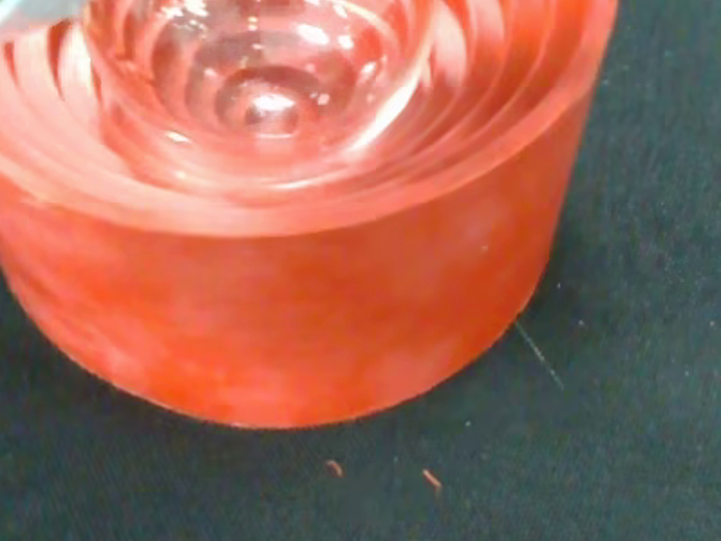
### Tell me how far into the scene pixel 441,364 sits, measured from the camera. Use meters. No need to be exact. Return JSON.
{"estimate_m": 0.16}

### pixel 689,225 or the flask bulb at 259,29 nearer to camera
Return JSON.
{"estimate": "flask bulb at 259,29"}

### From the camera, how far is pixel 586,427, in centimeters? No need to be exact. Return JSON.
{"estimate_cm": 16}

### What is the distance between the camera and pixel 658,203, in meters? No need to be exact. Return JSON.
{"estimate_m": 0.18}

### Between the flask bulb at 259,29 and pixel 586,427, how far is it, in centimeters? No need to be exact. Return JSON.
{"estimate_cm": 7}

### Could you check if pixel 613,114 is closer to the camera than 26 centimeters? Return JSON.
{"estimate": true}

